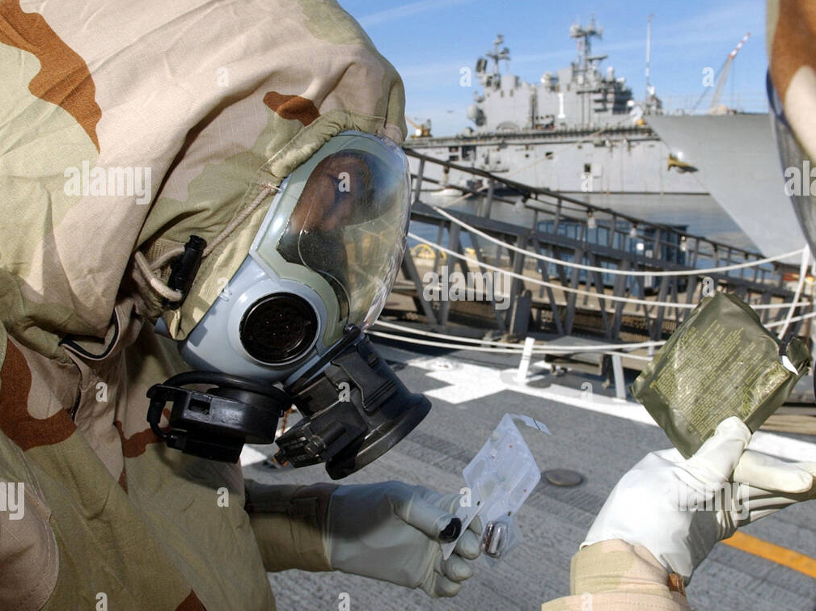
Looking at the gas mask at (x=302, y=323), how wide is it? (Unit: inches) Digits only. Answer: 8
Can you tell whether the olive green pouch at (x=717, y=372) is broader than 2.3 in? Answer: Yes
